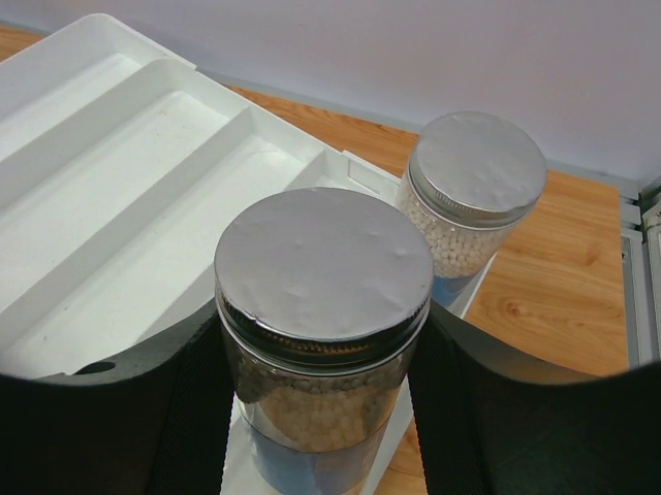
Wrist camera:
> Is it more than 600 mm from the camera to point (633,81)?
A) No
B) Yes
A
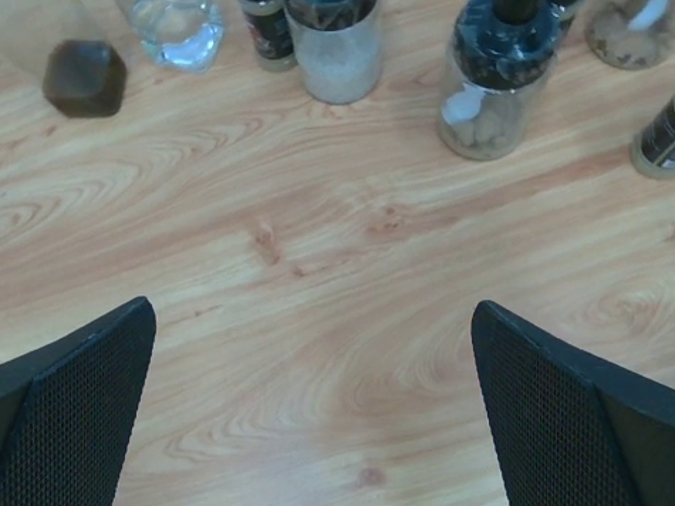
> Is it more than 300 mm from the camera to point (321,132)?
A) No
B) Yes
B
